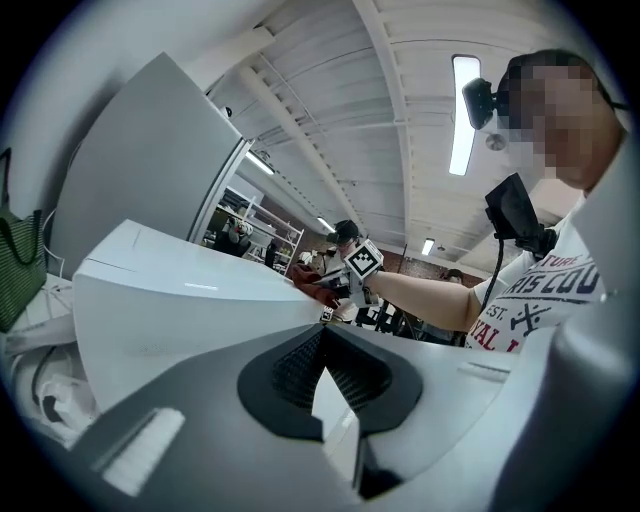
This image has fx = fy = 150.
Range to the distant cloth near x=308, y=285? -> about 38.8cm
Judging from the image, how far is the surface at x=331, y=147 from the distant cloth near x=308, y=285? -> about 249.6cm
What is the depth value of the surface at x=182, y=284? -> about 13.1cm
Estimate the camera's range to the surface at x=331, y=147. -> about 212.9cm
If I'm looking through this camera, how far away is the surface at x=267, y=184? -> about 372.5cm
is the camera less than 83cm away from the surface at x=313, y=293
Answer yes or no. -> yes
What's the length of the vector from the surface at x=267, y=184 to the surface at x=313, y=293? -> about 411.8cm
